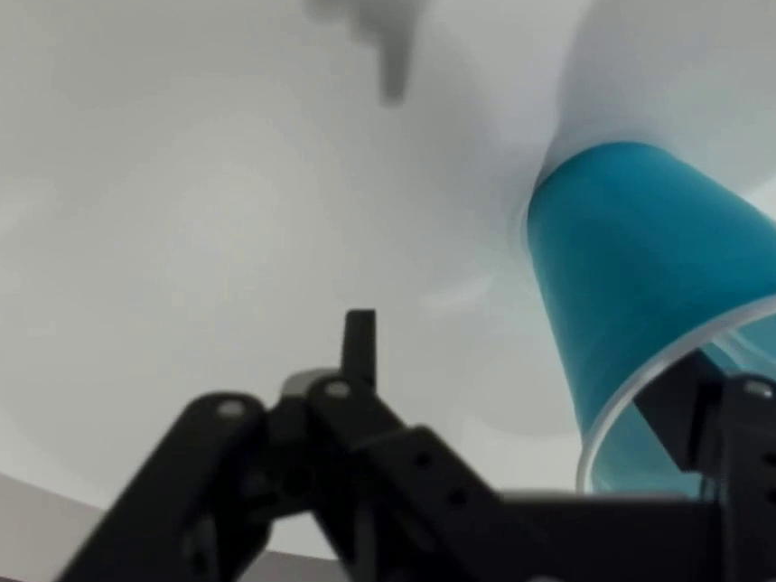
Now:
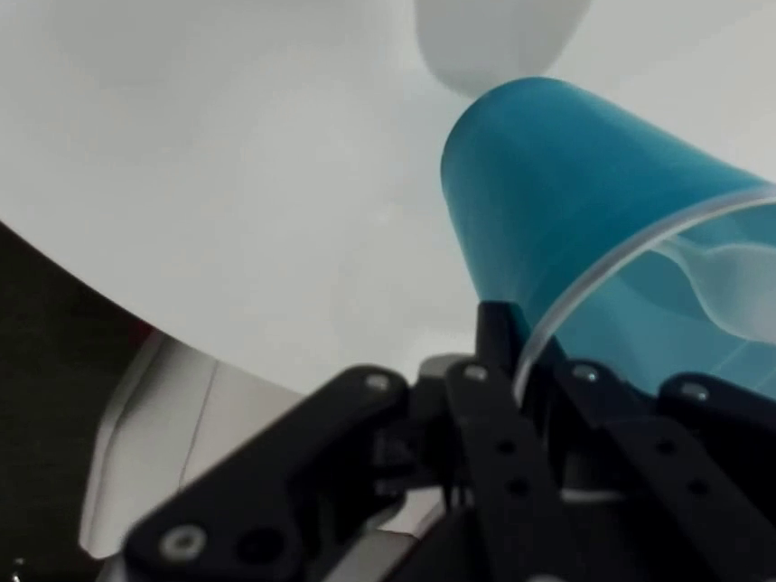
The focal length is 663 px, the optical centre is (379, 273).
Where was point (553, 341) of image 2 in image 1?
on the gripper
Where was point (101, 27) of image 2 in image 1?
out of view
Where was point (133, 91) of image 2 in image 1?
out of view
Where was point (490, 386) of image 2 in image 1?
on the gripper
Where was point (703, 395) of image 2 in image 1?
on the gripper
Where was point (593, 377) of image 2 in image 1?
on the gripper
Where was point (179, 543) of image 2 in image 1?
on the gripper
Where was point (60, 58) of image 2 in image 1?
out of view
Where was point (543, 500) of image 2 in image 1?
on the gripper
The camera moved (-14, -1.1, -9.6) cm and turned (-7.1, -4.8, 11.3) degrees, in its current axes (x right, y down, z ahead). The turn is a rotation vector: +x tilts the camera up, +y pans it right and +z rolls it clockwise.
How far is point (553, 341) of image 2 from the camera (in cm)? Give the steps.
Match in image 1: it moves with the camera, so can't triangulate
Depth ≈ 14.5 cm
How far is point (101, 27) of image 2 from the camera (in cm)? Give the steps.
Match in image 1: out of view, so can't triangulate
Depth ≈ 24.8 cm
